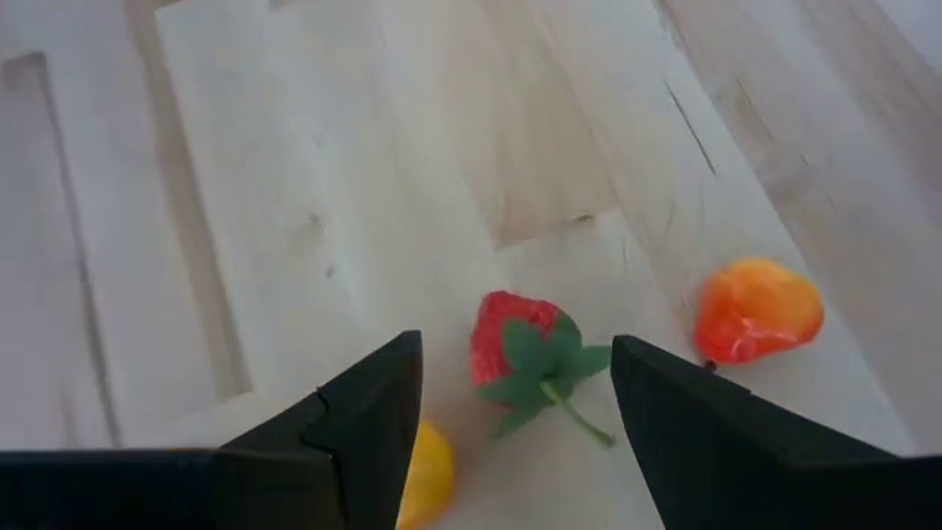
Input: How far should the end effector advance along its axis to be level with the small strawberry @ <532, 359>?
Output: 0.5 centimetres
Input: What's the fingertip-to-target distance if the target is the small orange fruit @ <760, 317>?
(A) 6.6 centimetres (B) 9.8 centimetres
Output: A
Input: Does the orange-yellow fruit @ <430, 479> appear on the right-hand side relative to the gripper?
(A) Yes (B) No
Output: B
Input: Give the two-axis move, ignoring depth, that centers the gripper on the small strawberry @ <532, 359>.
Output: right: 0.4 centimetres / down: 0.5 centimetres
